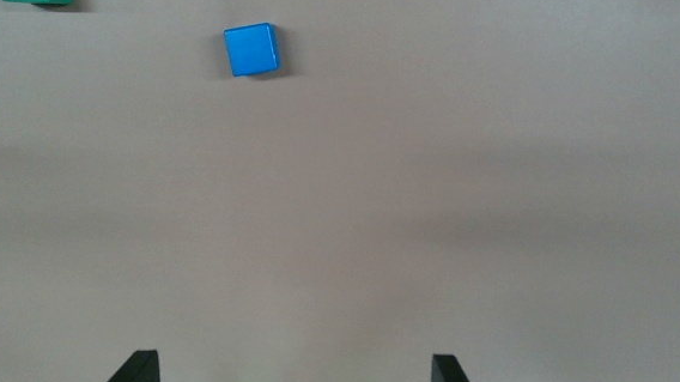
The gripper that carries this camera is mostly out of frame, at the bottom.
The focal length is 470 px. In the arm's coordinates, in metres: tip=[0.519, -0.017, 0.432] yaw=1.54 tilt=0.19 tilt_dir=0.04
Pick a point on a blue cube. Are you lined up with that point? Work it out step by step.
Blue cube: at (252, 44)
Going straight down, the gripper lands at: (314, 138)
Offset right in the picture ≈ -0.064 m
Offset up in the picture ≈ 0.111 m
Picture right, in the arm's axes = (cos(yaw), sin(yaw)) = (cos(1.54), sin(1.54)) = (0.031, 1.000)
Picture up, in the arm's axes = (-sin(yaw), cos(yaw)) = (-1.000, 0.031)
Move = offset right × picture right + offset up × picture up = -0.064 × (0.031, 1.000) + 0.111 × (-1.000, 0.031) = (-0.113, -0.061) m
Target = tip + move = (0.519, -0.017) + (-0.113, -0.061) = (0.406, -0.078) m
Length of the move = √((-0.113)² + (-0.061)²) = 0.128 m
Lined up (within 0.02 m)? 0.128 ≥ 0.02, so no
